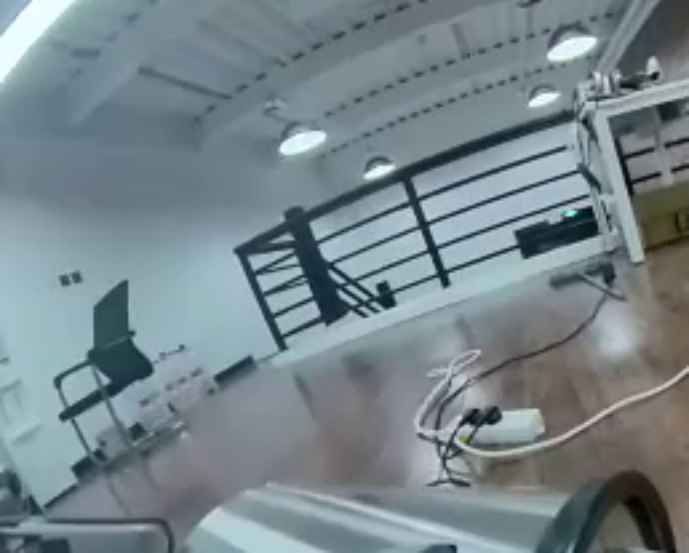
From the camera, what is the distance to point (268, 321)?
3285mm

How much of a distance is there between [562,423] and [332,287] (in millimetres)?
3489

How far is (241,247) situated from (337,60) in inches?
94.59

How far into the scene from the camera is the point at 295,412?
5.211ft

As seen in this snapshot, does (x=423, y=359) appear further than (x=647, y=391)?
Yes

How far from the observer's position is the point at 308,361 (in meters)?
2.769

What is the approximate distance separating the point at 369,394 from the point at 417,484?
2.362 feet

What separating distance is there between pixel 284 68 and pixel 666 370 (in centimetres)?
486.3

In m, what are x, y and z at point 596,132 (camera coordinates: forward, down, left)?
(1.484, -0.675, -1.013)

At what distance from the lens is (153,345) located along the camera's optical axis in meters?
3.758

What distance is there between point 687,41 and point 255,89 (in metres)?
4.631

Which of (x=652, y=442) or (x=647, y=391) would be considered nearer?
(x=652, y=442)

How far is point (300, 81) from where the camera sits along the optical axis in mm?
4520

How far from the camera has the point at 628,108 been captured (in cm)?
139.8

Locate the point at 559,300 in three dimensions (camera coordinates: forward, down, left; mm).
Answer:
(1430, 78, -826)

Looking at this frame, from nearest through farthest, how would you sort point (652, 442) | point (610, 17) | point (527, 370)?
1. point (652, 442)
2. point (527, 370)
3. point (610, 17)

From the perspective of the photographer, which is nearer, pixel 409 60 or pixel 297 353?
pixel 297 353

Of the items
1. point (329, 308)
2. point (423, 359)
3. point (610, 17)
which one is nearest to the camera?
point (423, 359)

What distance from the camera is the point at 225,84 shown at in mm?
4552

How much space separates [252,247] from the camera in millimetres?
3255

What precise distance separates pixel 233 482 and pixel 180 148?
4.478 meters

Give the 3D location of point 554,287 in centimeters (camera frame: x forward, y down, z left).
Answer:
(172.8, 2.9, -96.4)

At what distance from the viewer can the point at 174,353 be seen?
3720mm
